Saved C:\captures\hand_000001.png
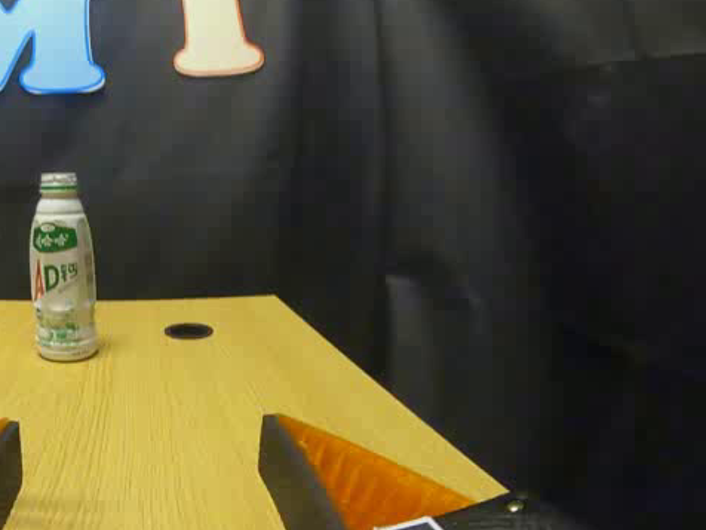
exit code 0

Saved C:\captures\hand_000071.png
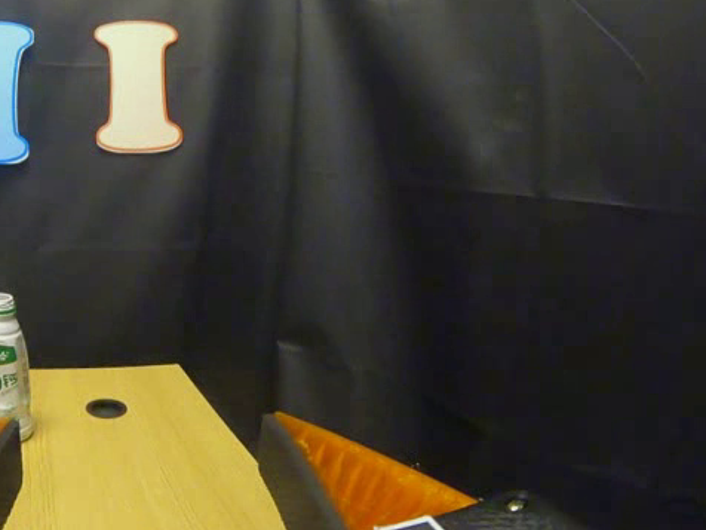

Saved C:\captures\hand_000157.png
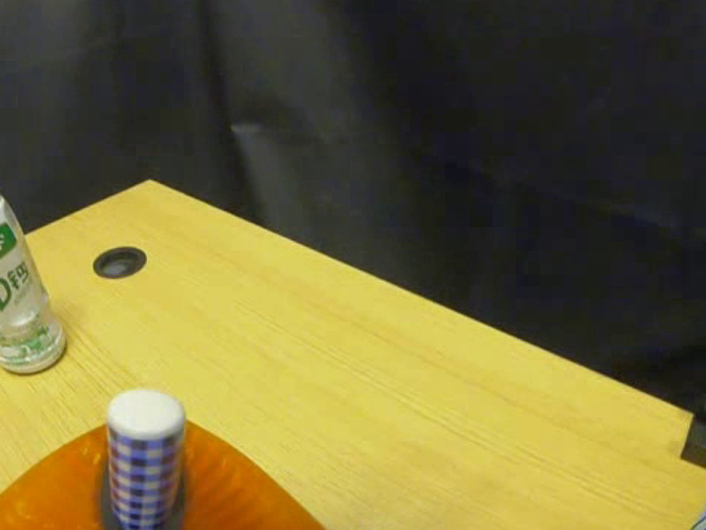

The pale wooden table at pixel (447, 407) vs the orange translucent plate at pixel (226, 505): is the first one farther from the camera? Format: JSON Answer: {"answer": true}
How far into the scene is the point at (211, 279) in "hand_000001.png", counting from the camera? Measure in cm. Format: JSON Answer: {"answer_cm": 82.5}
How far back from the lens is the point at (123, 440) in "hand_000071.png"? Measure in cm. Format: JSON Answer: {"answer_cm": 49.4}
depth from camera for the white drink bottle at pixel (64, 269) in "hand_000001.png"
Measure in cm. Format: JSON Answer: {"answer_cm": 37.5}
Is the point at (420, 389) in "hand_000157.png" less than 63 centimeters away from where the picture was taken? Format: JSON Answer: {"answer": true}
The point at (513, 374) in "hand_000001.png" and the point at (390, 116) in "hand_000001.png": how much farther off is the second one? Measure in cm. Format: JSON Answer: {"answer_cm": 17.9}
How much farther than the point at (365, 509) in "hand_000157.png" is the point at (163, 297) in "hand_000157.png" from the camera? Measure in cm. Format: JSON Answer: {"answer_cm": 15.3}
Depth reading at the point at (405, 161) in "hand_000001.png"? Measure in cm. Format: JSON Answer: {"answer_cm": 89.4}
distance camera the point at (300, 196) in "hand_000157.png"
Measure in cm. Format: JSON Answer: {"answer_cm": 88.3}
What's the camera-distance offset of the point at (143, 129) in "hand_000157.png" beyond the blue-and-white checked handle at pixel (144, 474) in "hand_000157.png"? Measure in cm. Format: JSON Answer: {"answer_cm": 65.4}
